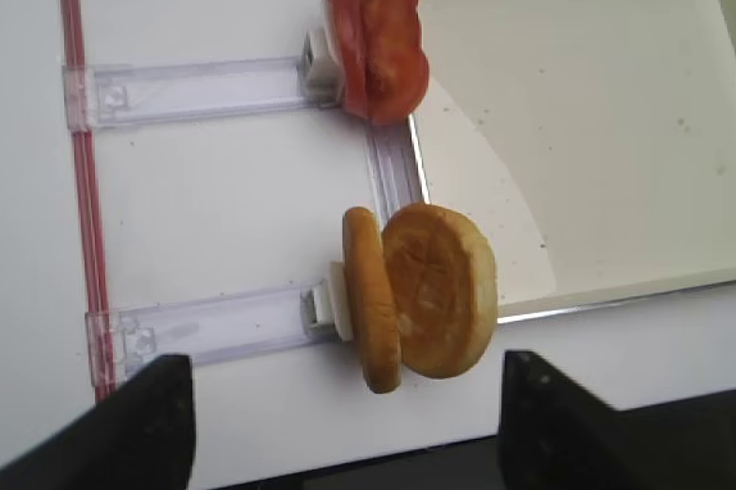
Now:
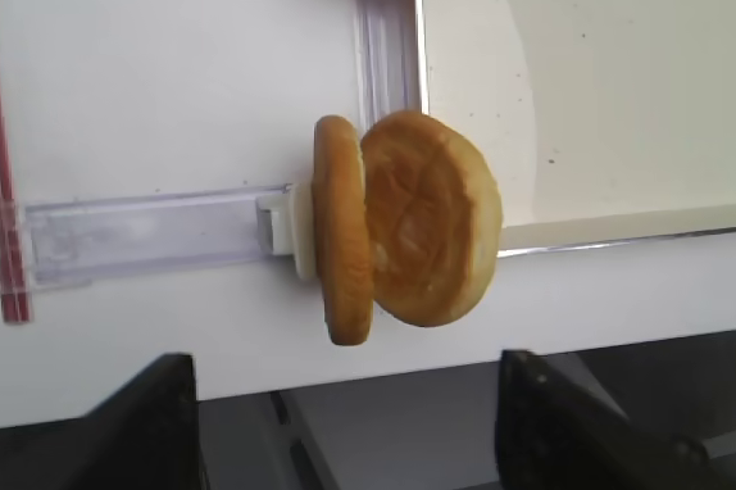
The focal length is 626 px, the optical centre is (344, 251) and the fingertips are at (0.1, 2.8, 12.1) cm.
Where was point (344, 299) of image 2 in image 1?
[375, 333]
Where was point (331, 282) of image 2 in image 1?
[363, 321]
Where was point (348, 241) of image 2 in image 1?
[373, 285]
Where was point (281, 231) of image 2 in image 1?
[322, 304]
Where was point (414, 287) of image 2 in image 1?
[435, 341]
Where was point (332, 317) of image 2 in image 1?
[367, 360]
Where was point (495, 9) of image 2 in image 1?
[474, 139]
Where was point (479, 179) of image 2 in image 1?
[472, 237]
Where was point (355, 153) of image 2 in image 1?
[374, 226]
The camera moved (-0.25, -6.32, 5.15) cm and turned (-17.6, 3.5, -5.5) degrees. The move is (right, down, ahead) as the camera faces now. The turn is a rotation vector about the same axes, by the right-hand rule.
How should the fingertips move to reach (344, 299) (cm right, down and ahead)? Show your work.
In image 1: (375, 333)
Lens distortion: small
With the camera's turn undone = (375, 333) rotated by (17.6, -3.5, 5.5) degrees = (338, 140)
Shift in y = 140 − 299 = -159 px
Pixels from centre = 140 − 251 = -111 px
Depth = (focal length × move down − pixels from centre × move ahead) ÷ shift = (626 × (-6.32) − (-111) × 5.15) ÷ (-159) = (-3956.32 − (-571.65)) ÷ (-159) = -3384.67 ÷ (-159) = 21.3 cm
Right of the camera = (x − centre x) × depth ÷ focal length = (344 − 344) × 21.3 ÷ 626 = 0.0 cm
Down from the camera = (y − centre y) × depth ÷ focal length = (299 − 251) × 21.3 ÷ 626 = 1.6 cm
Offset = (right, down, depth) − fingertips = (0.0, 1.6, 21.3) − (0.1, 2.8, 12.1) = (-0.1, -1.2, 9.2) cm
Would closing now pinch that exact spot? no
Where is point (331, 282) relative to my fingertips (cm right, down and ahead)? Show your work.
In image 1: (363, 321)
Lens distortion: small
With the camera's turn undone = (363, 321) rotated by (17.6, -3.5, 5.5) degrees = (327, 127)
Shift in y = 127 − 282 = -155 px
Pixels from centre = 127 − 251 = -124 px
Depth = (focal length × move down − pixels from centre × move ahead) ÷ shift = (626 × (-6.32) − (-124) × 5.15) ÷ (-155) = (-3956.32 − (-638.6)) ÷ (-155) = -3317.72 ÷ (-155) = 21.4 cm
Right of the camera = (x − centre x) × depth ÷ focal length = (331 − 344) × 21.4 ÷ 626 = -0.4 cm
Down from the camera = (y − centre y) × depth ÷ focal length = (282 − 251) × 21.4 ÷ 626 = 1.1 cm
Offset = (right, down, depth) − fingertips = (-0.4, 1.1, 21.4) − (0.1, 2.8, 12.1) = (-0.5, -1.7, 9.3) cm
Would closing now pinch that exact spot? no
